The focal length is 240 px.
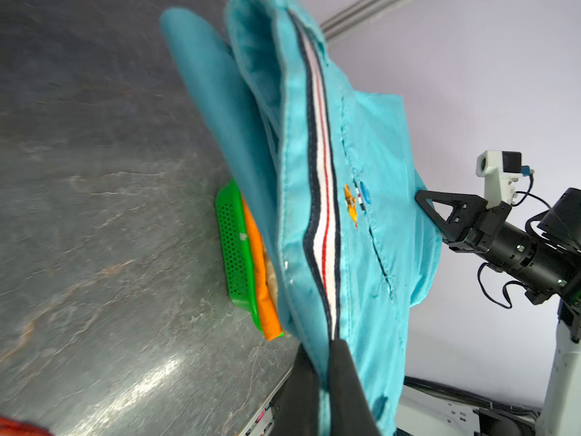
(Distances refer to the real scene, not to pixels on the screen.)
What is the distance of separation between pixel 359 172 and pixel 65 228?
0.31 m

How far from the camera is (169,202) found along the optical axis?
0.37 metres

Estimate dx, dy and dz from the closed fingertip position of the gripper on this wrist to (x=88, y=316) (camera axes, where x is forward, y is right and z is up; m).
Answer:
(0.192, -0.225, -0.049)

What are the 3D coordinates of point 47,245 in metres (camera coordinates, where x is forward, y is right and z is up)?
(0.270, -0.240, -0.025)

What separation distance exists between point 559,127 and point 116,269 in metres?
0.81

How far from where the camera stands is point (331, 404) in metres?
0.06

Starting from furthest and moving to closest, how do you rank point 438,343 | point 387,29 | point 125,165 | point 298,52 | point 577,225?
point 438,343 → point 387,29 → point 125,165 → point 577,225 → point 298,52

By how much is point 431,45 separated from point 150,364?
780 mm

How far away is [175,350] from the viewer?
35.3cm

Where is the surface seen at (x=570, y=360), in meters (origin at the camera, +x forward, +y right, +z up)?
(0.264, 0.339, -0.162)

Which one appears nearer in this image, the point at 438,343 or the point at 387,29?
the point at 387,29

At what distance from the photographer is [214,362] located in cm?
39.4

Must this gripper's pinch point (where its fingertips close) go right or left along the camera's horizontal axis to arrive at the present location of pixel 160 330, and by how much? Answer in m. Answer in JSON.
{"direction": "left", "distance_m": 0.178}

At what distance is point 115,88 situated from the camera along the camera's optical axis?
330 millimetres

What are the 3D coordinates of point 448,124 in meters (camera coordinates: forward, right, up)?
(0.554, 0.384, 0.212)

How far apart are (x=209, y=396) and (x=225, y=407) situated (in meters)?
0.04

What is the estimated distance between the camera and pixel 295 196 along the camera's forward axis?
0.272ft

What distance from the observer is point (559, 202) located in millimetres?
246

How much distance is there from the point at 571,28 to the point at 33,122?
0.86 meters

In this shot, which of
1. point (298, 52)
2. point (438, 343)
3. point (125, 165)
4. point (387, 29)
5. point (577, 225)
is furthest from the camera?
point (438, 343)

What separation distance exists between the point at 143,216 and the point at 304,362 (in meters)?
0.33

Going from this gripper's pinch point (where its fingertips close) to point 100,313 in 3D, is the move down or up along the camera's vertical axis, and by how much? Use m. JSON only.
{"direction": "down", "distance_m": 0.049}

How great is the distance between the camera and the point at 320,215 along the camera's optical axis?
0.09 m

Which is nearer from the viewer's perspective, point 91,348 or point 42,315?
point 42,315

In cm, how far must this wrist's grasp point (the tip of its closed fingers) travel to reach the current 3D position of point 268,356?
43.8

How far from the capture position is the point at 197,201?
0.40 metres

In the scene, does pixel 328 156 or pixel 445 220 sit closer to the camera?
pixel 328 156
